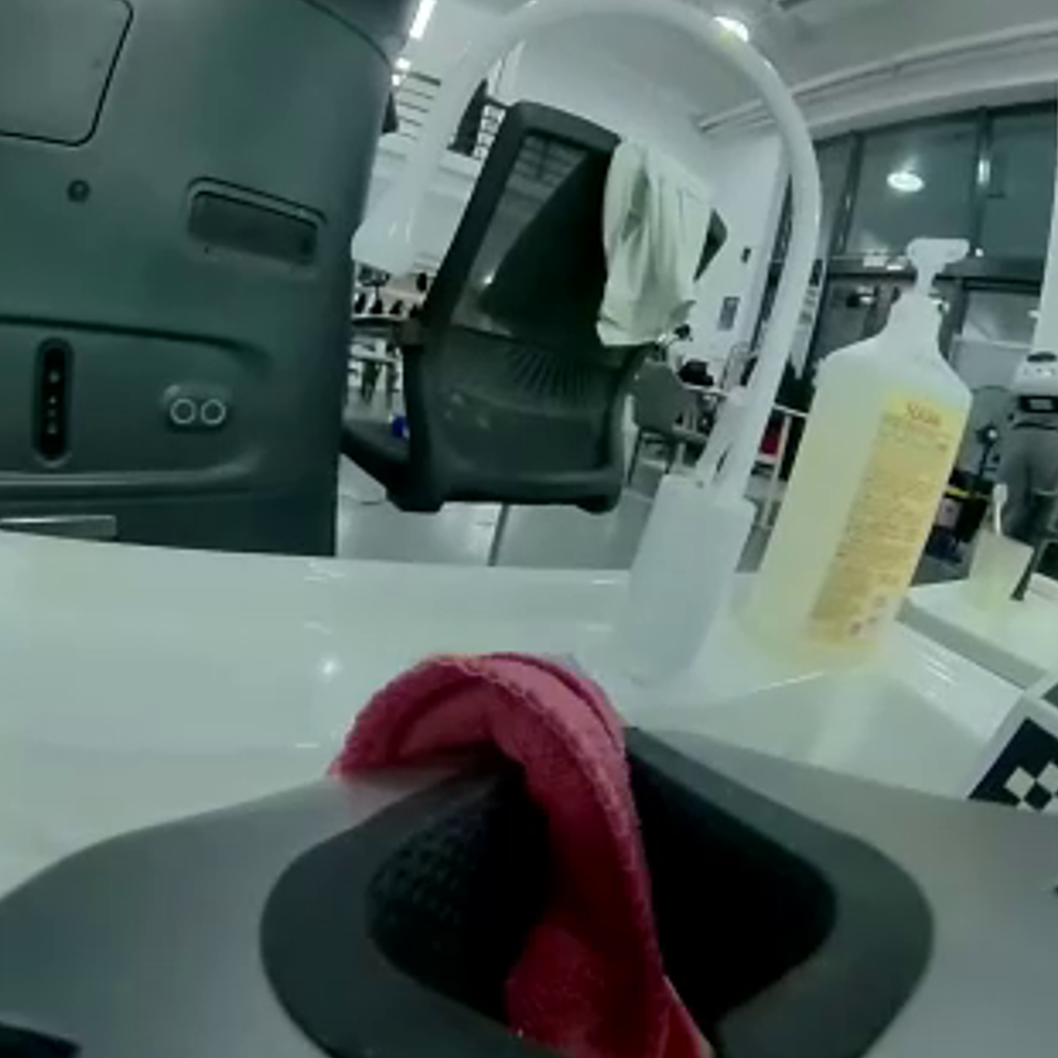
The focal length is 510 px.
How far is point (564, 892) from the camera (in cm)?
9.2
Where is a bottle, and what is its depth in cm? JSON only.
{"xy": [892, 407], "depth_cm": 29.7}
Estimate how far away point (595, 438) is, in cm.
98.3
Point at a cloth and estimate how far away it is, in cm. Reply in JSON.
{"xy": [656, 213], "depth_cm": 68.0}
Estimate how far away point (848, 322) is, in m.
5.320
